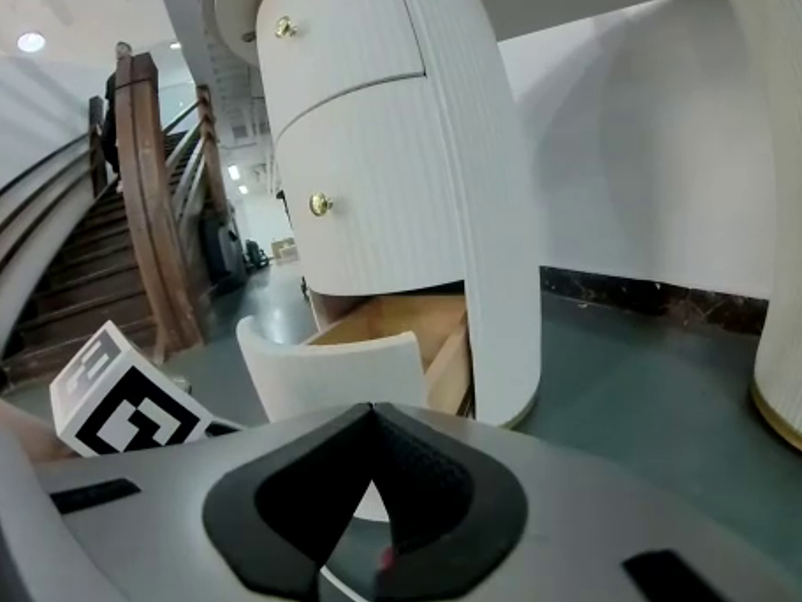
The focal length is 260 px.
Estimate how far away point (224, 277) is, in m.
2.578
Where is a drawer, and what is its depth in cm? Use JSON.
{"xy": [370, 148], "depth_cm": 26.3}
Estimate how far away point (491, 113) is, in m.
0.272
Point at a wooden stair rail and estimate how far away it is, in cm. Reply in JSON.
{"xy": [162, 266], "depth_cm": 96.9}
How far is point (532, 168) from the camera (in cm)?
77.5
